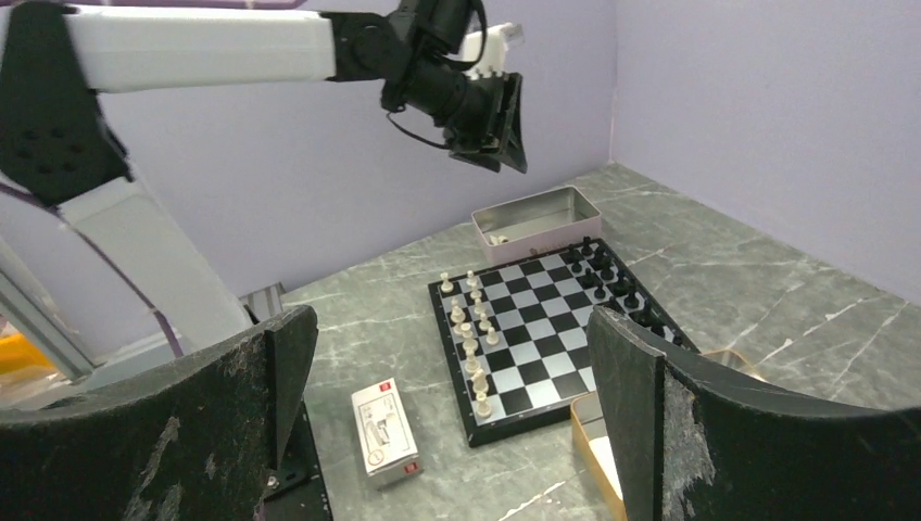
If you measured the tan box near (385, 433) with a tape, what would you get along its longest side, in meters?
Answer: 0.109
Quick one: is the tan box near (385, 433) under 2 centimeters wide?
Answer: nope
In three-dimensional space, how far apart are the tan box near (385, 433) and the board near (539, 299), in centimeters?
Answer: 27.4
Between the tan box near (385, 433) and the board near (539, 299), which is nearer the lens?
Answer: tan box
